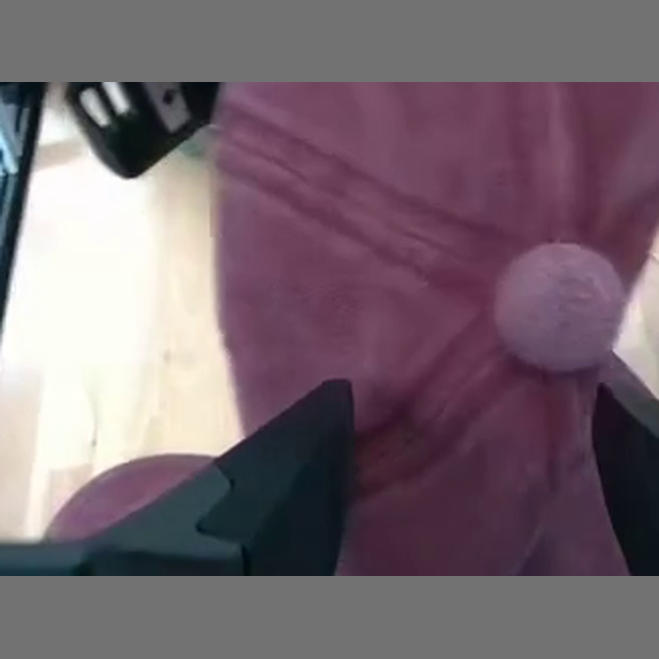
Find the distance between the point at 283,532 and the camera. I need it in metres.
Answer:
0.067 m
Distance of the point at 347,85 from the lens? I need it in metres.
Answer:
0.127 m
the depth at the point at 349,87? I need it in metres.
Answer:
0.127 m
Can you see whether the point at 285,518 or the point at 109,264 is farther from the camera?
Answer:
The point at 109,264
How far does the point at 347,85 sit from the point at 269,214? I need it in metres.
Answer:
0.029 m
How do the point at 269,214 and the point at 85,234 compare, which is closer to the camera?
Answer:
The point at 269,214
